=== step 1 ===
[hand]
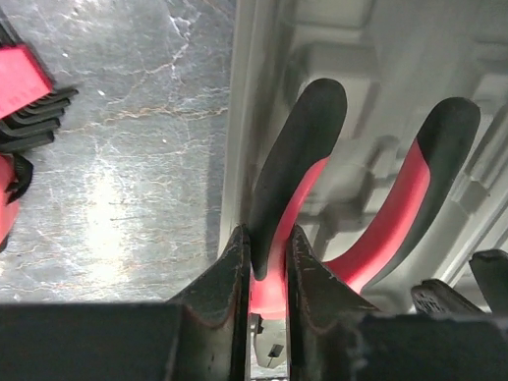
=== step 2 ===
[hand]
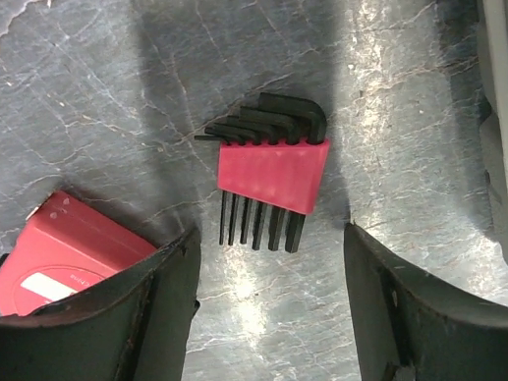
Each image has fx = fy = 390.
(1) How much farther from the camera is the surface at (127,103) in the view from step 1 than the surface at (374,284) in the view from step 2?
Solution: 46 millimeters
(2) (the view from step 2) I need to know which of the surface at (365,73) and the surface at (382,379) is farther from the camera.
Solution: the surface at (365,73)
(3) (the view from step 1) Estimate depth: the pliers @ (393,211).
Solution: 120 millimeters
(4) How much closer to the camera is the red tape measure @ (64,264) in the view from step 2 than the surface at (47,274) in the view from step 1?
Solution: 75 millimeters
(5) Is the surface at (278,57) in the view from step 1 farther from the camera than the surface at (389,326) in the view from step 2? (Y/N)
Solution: Y
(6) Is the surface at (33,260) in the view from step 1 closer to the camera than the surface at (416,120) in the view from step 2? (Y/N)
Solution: N
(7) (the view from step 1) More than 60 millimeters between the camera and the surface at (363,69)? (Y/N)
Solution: Y
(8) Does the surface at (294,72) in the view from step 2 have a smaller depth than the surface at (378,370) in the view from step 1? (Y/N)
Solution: N
